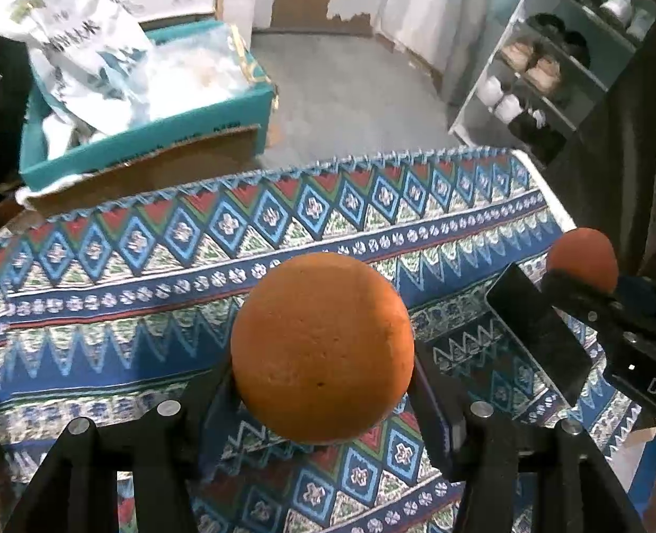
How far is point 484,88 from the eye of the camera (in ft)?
2.859

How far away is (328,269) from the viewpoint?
0.096 m

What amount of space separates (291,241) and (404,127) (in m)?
0.967

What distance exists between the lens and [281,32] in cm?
126.8

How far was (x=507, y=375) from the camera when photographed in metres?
0.256

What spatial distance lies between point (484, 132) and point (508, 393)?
1.039 m

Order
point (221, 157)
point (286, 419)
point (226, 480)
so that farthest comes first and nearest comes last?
1. point (221, 157)
2. point (226, 480)
3. point (286, 419)

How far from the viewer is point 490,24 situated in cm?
90.9

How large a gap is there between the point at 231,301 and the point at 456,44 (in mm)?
1387

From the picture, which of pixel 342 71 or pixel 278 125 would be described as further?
pixel 342 71

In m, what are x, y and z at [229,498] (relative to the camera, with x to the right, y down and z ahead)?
(-0.062, 0.149, 0.163)

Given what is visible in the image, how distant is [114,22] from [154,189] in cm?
29.4

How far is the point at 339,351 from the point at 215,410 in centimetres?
3.6

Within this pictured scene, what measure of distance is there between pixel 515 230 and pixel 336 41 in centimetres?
146.8

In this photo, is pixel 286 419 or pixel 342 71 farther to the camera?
pixel 342 71

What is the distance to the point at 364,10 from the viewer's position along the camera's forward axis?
4.300ft

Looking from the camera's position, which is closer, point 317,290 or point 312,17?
point 317,290

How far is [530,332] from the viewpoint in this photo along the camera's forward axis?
27.1cm

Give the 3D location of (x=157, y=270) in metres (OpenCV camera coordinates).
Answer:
(-0.126, 0.003, 0.218)

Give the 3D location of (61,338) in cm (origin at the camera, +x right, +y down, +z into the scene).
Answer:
(-18.3, 5.1, 16.5)

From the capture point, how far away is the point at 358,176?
294 mm

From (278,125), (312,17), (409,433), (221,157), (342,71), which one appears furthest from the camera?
(312,17)

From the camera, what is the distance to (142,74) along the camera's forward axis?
320mm
